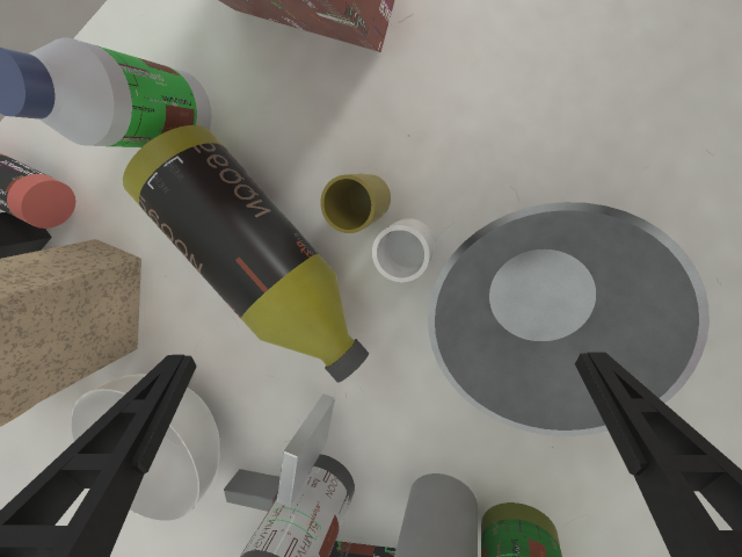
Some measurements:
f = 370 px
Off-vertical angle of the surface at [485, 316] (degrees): 36
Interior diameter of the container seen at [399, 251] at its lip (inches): 1.2
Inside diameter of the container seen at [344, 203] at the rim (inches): 1.2
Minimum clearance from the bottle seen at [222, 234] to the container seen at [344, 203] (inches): 1.1
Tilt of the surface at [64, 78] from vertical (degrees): 33
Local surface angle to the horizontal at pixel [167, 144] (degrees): 44
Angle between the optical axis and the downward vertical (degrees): 24
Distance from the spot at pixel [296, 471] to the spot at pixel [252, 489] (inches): 5.0
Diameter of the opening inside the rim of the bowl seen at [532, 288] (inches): 4.9
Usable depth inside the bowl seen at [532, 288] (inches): 2.0
